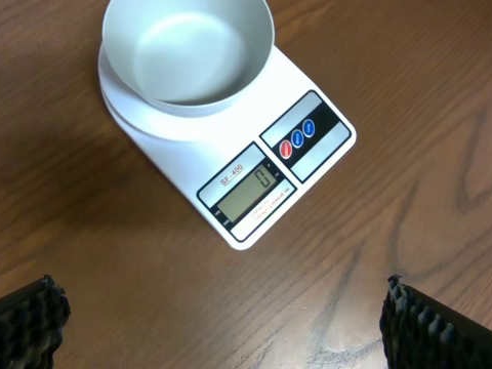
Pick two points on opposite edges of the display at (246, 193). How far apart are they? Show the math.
True size ≈ 5.1 cm
Endpoints: (225, 214), (269, 172)
Apparent size = √((269 − 225)² + (214 − 172)²) = 61 px
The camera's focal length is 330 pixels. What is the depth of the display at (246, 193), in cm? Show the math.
Depth = focal length × true size / apparent size = 330 × 5.1 / 61 = 27.6 cm
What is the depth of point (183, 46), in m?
0.274
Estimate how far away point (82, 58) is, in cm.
31.1
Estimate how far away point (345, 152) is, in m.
0.294
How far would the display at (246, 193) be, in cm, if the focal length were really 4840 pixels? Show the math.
Depth = focal length × true size / apparent size = 4840 × 5.1 / 61 = 404.7 cm
